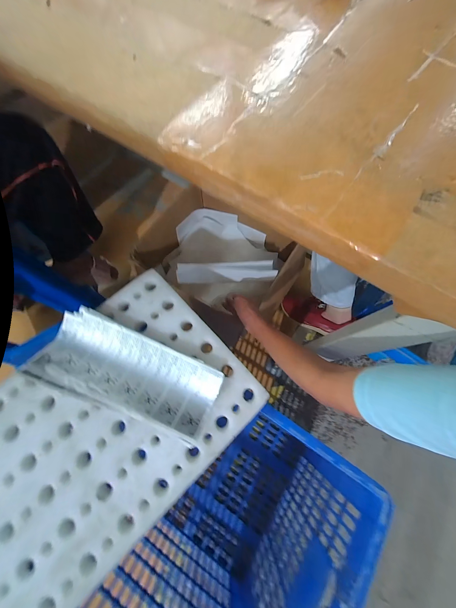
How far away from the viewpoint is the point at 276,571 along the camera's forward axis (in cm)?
56.0

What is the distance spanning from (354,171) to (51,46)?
0.970 ft

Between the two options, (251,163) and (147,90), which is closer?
(251,163)

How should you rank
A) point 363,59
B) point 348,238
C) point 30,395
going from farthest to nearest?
point 30,395
point 363,59
point 348,238

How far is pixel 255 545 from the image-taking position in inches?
27.96

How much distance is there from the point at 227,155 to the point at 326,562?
2.367ft

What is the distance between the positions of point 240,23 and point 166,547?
1.030 meters

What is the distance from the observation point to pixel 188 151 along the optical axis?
0.168 metres

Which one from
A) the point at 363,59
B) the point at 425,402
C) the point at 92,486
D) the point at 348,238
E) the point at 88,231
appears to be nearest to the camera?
the point at 348,238

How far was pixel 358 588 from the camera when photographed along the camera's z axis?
0.372 meters

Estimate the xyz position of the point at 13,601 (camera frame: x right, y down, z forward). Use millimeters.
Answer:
(-306, 424, 321)

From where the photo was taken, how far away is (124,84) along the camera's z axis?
0.636ft

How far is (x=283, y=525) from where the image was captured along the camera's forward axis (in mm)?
647

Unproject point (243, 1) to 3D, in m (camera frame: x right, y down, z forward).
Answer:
(0.017, -0.331, 0.246)

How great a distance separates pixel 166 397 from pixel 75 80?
16.73 inches

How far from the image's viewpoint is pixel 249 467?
766 mm

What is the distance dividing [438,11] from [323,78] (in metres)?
0.188

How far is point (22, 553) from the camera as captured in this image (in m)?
0.341

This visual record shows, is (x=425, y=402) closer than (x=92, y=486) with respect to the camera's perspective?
Yes

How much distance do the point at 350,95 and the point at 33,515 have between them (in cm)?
68.0

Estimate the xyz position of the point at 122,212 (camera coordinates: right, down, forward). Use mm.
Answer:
(-542, -469, 1157)

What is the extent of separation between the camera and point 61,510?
1.177 ft

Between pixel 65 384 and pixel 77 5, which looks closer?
pixel 77 5
